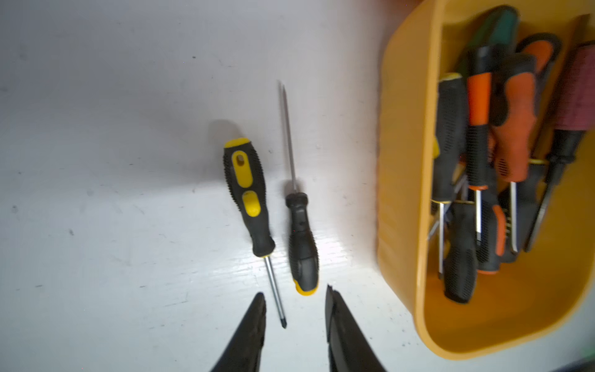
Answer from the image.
Query: For pixel (x=535, y=214) and the black-and-yellow screwdriver @ (x=246, y=186), which is farther from the camera?
Result: Pixel (x=535, y=214)
Query: the depth at pixel (x=308, y=66) (cm)?
Result: 15.5 cm
Query: What's the range from the camera to pixel (x=300, y=356) (cm)?
Result: 19.7 cm
